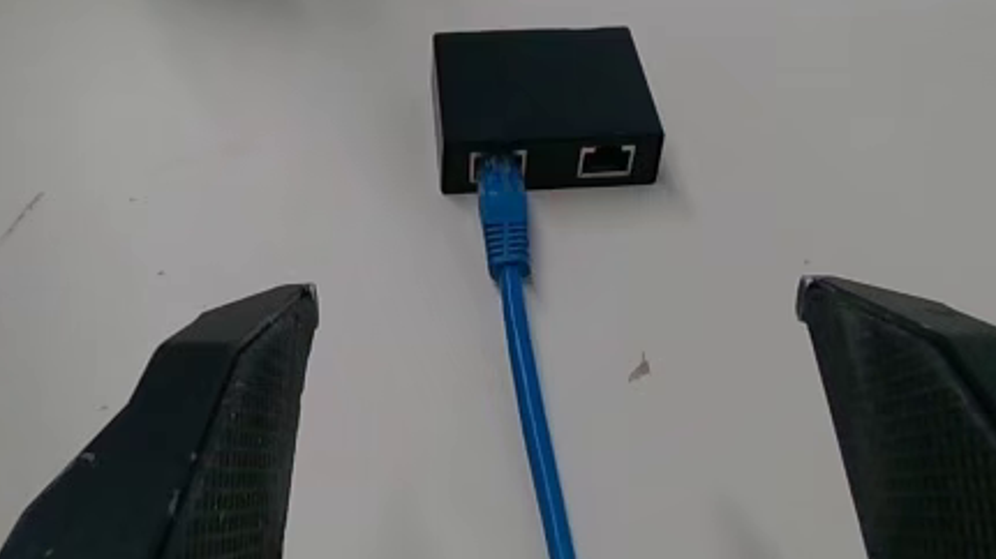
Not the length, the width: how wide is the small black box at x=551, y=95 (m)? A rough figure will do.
0.05
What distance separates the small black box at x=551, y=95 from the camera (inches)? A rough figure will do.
9
